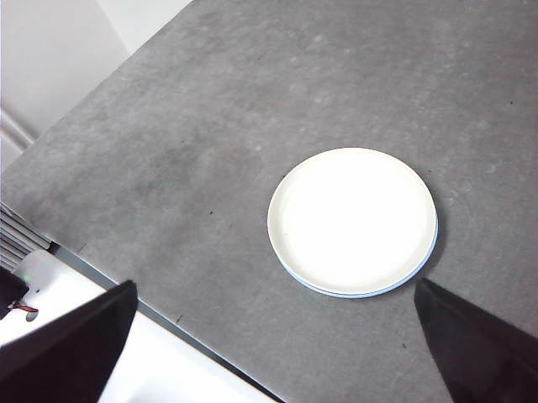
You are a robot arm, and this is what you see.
The real width of the white plate is roughly 20.2 cm.
Measured from the camera, the white plate is 49.1 cm away.
